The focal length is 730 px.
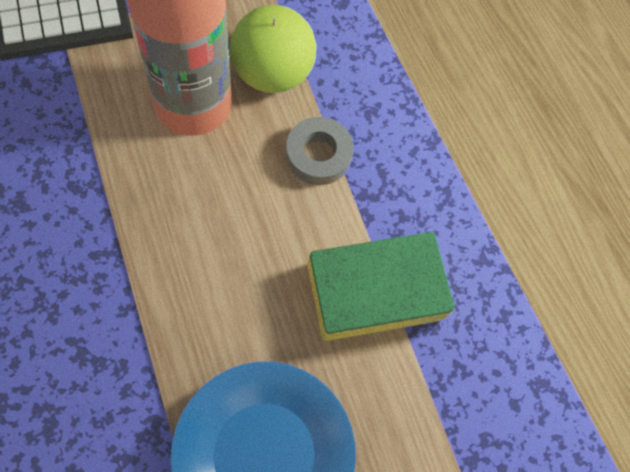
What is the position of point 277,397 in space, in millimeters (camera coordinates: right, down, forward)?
(-32, 137, 617)

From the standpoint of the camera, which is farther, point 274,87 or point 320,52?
point 320,52

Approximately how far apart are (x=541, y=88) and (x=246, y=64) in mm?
1074

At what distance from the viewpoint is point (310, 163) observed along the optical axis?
683 millimetres

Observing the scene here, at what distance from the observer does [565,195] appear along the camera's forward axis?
58.78 inches

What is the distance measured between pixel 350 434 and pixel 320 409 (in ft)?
0.107

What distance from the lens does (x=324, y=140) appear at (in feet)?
2.329

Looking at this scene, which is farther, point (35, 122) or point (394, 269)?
point (35, 122)

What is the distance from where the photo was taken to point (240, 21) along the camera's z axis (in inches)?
26.84

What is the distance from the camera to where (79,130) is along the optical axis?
0.700m

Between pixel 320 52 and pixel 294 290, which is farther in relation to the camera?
pixel 320 52

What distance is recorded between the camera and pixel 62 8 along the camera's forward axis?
0.724m

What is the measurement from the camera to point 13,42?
0.709 metres

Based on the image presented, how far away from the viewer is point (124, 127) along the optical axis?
702 mm

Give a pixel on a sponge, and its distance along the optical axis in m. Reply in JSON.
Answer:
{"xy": [379, 285], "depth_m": 0.630}

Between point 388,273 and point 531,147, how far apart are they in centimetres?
99.8

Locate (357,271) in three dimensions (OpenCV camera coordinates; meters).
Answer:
(0.037, 0.030, 0.633)

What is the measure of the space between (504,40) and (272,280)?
116.2 centimetres
